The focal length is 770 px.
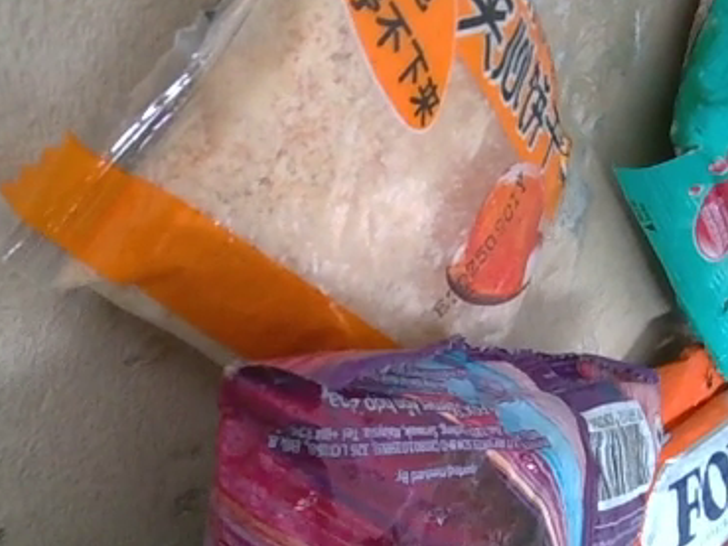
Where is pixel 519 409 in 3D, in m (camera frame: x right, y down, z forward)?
(0.023, 0.020, 0.116)

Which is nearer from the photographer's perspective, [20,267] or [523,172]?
[20,267]

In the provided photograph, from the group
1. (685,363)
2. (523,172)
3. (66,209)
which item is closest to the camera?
(66,209)

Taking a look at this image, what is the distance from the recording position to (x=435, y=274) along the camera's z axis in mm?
117

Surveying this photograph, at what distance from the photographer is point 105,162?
78mm

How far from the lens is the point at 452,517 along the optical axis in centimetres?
9.7

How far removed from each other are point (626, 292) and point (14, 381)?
0.170 metres

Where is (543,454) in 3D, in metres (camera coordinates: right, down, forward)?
(0.026, 0.027, 0.116)

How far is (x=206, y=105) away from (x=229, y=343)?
0.029 m

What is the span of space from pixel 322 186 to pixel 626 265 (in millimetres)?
139

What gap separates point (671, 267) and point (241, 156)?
149 millimetres

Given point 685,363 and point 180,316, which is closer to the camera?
point 180,316

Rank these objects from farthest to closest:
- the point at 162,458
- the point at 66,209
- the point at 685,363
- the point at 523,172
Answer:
the point at 685,363 > the point at 523,172 > the point at 162,458 > the point at 66,209

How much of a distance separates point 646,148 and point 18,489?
17.6cm

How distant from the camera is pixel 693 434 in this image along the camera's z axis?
0.221 metres

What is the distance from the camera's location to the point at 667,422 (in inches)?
8.60

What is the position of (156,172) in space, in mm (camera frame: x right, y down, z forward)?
(-22, -11, 80)

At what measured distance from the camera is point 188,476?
0.107m

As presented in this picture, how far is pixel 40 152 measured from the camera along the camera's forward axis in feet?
0.276

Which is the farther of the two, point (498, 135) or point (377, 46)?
point (498, 135)

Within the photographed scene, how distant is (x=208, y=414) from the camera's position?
0.108 meters

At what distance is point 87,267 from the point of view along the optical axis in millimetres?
80

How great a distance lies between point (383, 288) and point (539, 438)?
0.110 ft
